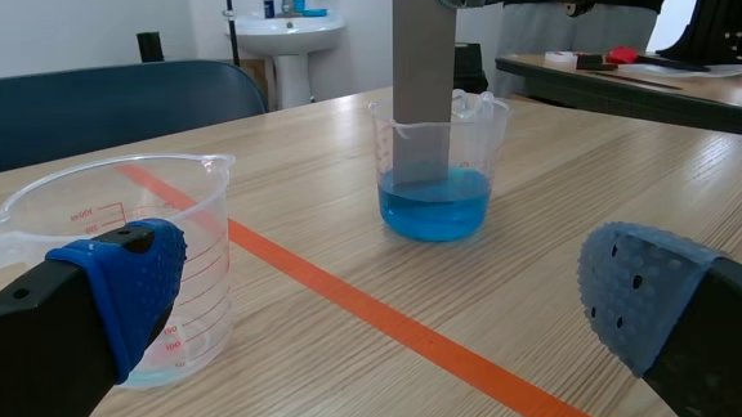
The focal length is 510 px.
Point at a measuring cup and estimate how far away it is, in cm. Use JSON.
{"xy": [434, 167], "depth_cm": 31.6}
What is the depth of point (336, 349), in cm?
25.5
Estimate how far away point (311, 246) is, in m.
0.355
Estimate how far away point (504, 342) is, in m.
0.256
